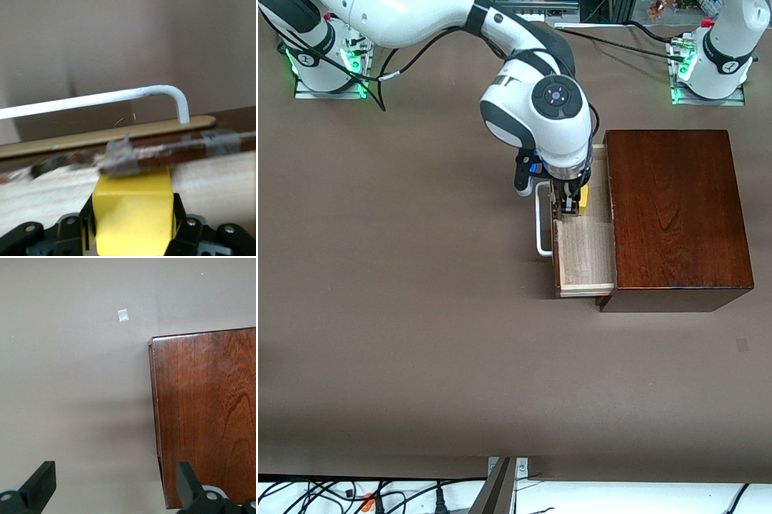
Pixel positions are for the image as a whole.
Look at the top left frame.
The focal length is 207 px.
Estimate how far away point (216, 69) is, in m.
0.289
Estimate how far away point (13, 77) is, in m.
0.280
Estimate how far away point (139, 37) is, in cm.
27.2
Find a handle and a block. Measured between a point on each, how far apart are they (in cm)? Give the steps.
Handle: at (85, 103), depth ≈ 14.5 cm
Block: at (134, 213), depth ≈ 12.5 cm
Difference across the image ≈ 7.8 cm
Depth difference = 14.5 - 12.5 = 2.0 cm
Distance = √(difference across the image² + depth difference²) = √(7.8² + 2.0²) = 8.1 cm
